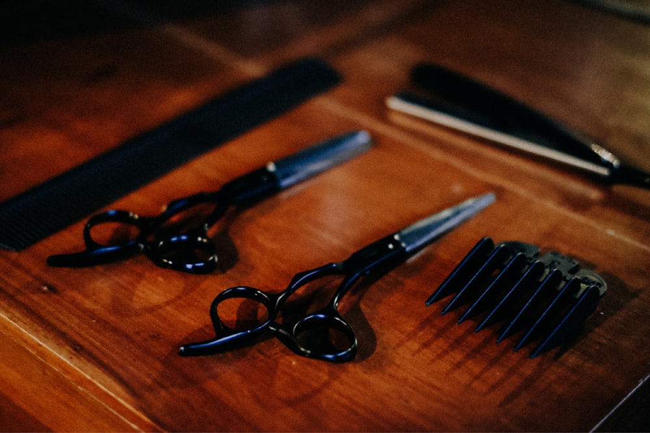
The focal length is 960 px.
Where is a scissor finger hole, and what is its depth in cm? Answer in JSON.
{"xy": [324, 335], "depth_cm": 36.4}
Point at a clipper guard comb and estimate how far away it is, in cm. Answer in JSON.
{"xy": [522, 292], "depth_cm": 37.4}
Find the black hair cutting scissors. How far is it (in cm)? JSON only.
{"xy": [193, 224], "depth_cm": 41.2}
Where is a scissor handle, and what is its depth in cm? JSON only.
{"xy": [263, 300], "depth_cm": 36.2}
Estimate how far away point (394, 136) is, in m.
0.48
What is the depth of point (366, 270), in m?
0.38
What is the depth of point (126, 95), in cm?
49.2
